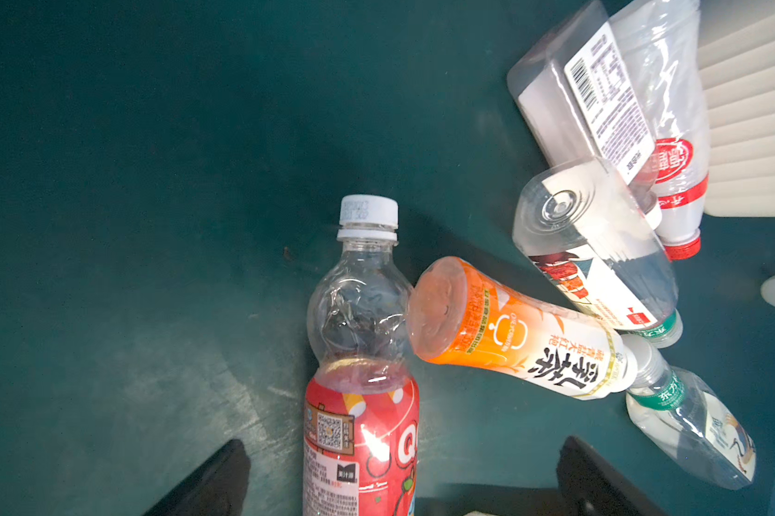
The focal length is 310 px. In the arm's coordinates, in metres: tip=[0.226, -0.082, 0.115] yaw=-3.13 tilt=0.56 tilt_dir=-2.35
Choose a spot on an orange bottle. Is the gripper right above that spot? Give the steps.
Orange bottle: at (477, 324)
Spot straight below the gripper: (347, 375)
Error right in the picture ≈ 0.064 m
Error up in the picture ≈ 0.019 m
Picture right, in the arm's axes = (cos(yaw), sin(yaw)) = (cos(-3.13), sin(-3.13)) = (-1.000, -0.012)
Picture up, in the arm's axes = (-sin(yaw), cos(yaw)) = (0.012, -1.000)
Move = error right × picture right + error up × picture up = 0.064 × (-1.000, -0.012) + 0.019 × (0.012, -1.000) = (-0.064, -0.020) m
Target = tip + move = (0.226, -0.082) + (-0.064, -0.020) = (0.162, -0.102) m
Distance to move = √((-0.064)² + (-0.020)²) = 0.067 m
Lined up (within 0.02 m)? 0.067 ≥ 0.02, so no
